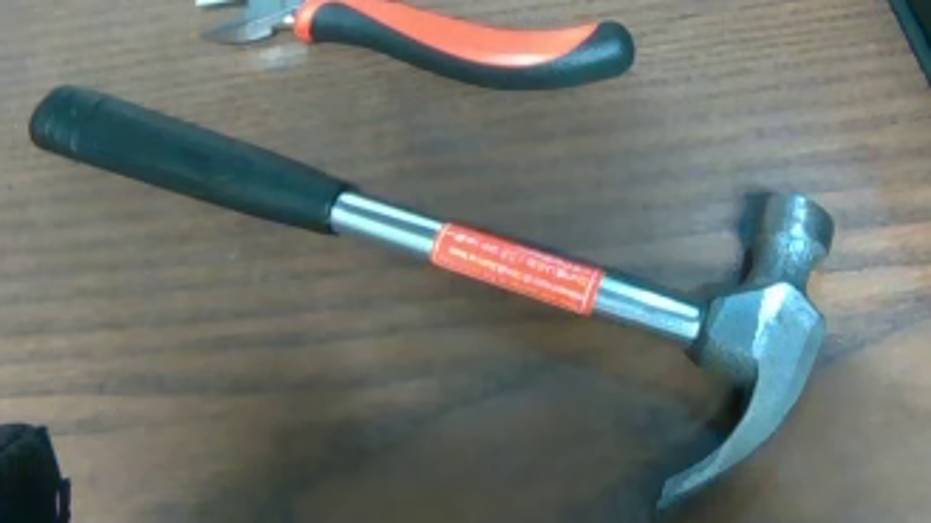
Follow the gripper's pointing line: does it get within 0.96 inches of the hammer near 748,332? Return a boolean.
False

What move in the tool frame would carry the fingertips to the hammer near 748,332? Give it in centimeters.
Right by 4.5 centimeters, down by 3.3 centimeters and forward by 7.0 centimeters.

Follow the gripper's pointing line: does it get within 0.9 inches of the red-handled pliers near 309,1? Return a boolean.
False

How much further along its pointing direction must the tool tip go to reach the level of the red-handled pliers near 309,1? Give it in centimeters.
Roughly 14.9 centimeters.

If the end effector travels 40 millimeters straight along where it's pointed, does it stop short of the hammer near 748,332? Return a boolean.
True

